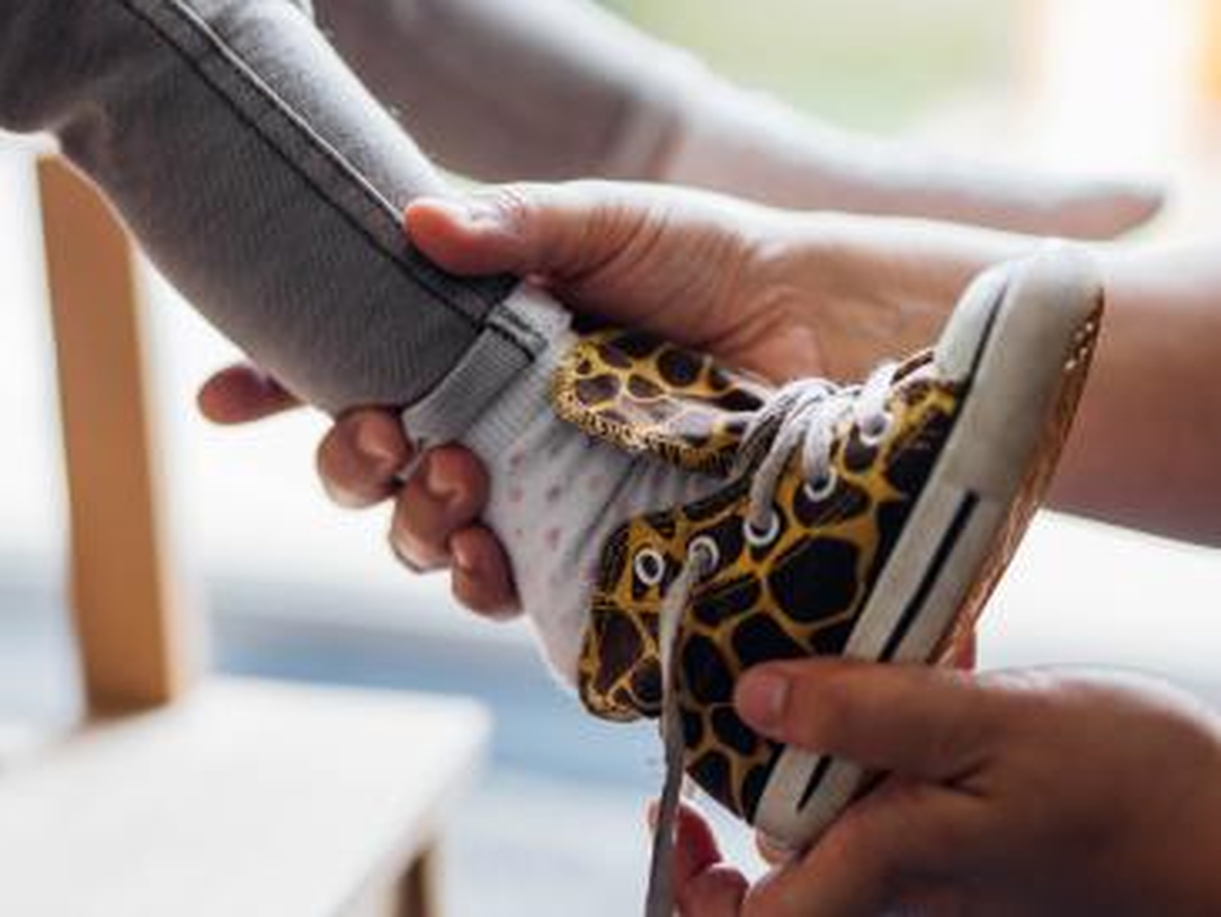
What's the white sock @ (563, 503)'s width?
Roughly 0.056 m.
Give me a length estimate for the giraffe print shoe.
Around 0.150 m long.
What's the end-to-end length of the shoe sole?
Maybe 0.145 m.
